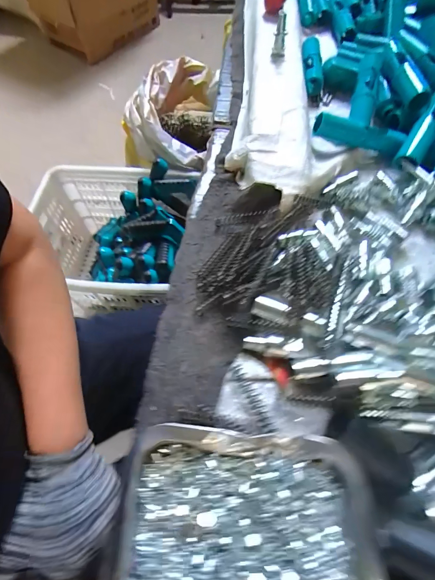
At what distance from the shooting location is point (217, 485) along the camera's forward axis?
0.775ft

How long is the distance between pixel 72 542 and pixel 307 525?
0.635 feet

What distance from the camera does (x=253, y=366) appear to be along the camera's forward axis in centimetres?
29.3

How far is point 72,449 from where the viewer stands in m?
0.276

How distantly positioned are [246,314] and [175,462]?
0.146m

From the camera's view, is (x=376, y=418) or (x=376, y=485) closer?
(x=376, y=485)

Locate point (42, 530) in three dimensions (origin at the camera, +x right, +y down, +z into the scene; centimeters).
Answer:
(-14.6, 20.0, 24.4)

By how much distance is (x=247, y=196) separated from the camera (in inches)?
14.70

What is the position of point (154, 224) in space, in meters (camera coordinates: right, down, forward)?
(-0.151, -0.157, 0.717)

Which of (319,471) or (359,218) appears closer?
(319,471)

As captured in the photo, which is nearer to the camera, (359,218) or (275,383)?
(275,383)

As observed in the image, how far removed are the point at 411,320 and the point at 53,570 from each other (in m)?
0.384

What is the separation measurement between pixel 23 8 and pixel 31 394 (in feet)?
7.707

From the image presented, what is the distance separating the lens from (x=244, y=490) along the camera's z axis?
0.235 m

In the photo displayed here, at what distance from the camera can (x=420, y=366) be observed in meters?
0.272

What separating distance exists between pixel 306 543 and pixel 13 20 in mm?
2731

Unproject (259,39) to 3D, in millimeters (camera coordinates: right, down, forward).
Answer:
(64, -396, 485)

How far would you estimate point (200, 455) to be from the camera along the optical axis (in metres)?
0.244

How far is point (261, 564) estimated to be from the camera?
216 millimetres

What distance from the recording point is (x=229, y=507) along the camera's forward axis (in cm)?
23.1

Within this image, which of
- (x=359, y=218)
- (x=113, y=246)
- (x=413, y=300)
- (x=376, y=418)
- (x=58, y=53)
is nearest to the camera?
(x=376, y=418)

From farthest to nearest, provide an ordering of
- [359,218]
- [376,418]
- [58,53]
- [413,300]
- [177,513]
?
[58,53]
[359,218]
[413,300]
[376,418]
[177,513]

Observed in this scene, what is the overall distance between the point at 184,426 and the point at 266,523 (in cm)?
9.1
